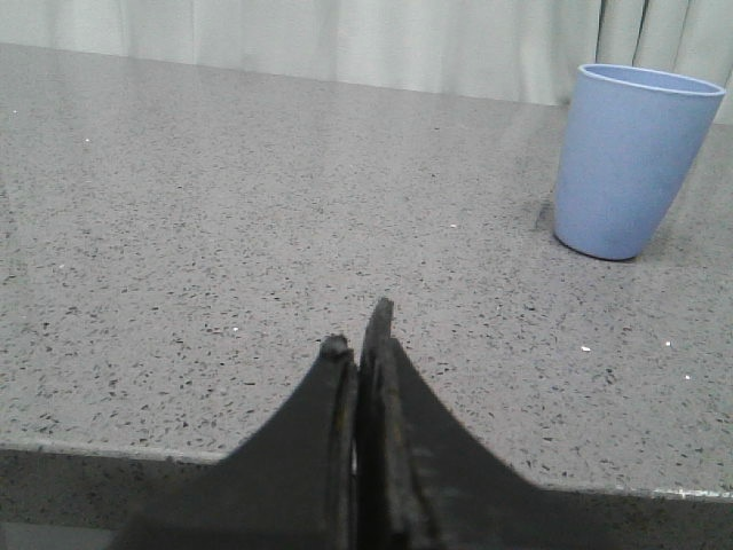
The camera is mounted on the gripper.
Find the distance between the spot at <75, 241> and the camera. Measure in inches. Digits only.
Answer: 11.9
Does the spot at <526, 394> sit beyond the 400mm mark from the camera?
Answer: No
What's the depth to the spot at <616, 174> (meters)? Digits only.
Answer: 0.319
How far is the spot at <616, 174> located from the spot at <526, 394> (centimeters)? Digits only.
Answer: 15.5
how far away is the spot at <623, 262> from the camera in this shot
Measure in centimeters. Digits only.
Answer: 35.1
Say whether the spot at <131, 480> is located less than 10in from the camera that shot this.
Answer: Yes
